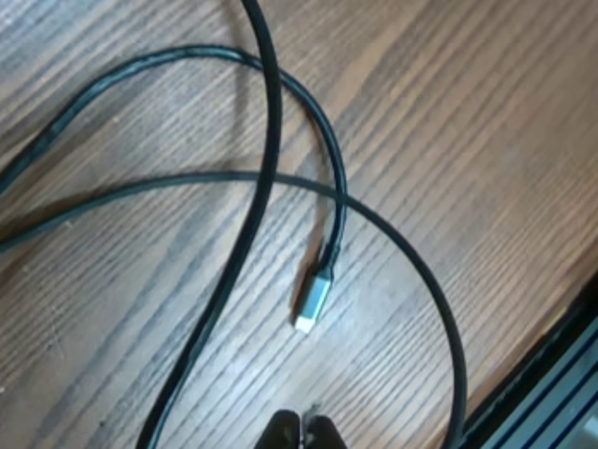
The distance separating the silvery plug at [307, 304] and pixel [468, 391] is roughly 5 inches.
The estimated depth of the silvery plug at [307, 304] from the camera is 10 inches.
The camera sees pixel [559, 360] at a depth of 12 inches.
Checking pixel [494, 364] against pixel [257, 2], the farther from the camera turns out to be pixel [494, 364].
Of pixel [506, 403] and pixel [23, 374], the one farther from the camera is pixel [506, 403].
